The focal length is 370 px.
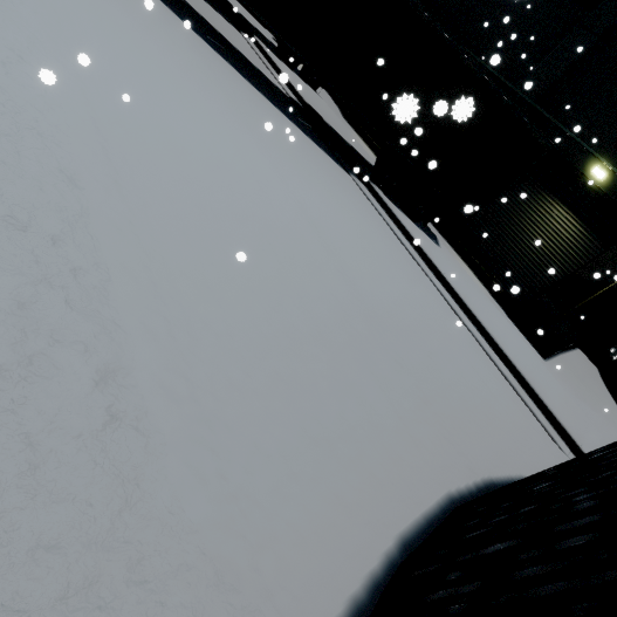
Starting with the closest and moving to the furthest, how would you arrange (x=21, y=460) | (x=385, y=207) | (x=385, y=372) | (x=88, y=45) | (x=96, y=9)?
(x=21, y=460)
(x=385, y=372)
(x=88, y=45)
(x=96, y=9)
(x=385, y=207)

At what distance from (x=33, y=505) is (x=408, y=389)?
464 cm

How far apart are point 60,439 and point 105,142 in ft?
12.6

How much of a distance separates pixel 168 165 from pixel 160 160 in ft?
0.34

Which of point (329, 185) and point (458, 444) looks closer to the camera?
point (458, 444)

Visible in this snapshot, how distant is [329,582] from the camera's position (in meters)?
2.75

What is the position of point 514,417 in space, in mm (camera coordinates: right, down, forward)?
(4121, 2195, 7652)

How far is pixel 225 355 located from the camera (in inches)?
140

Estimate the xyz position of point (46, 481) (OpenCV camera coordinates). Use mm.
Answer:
(-1428, 944, 1946)

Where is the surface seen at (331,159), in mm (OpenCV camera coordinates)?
(707, -4600, 11826)

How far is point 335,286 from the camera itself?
6134 millimetres

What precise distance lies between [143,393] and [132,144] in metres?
3.69

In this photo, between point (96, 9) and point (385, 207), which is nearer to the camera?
point (96, 9)

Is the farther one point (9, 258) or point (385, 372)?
point (385, 372)

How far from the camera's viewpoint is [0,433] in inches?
76.9

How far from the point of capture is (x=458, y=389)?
6.71 metres

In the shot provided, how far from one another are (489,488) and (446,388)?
5.46 ft

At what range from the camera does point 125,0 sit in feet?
28.6

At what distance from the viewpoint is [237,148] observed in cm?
726

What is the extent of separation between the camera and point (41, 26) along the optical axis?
5.37 metres

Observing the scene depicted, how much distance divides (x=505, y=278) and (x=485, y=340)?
7.24 metres

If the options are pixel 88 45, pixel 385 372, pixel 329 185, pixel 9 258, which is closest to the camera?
pixel 9 258

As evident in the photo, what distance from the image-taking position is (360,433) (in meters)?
4.13
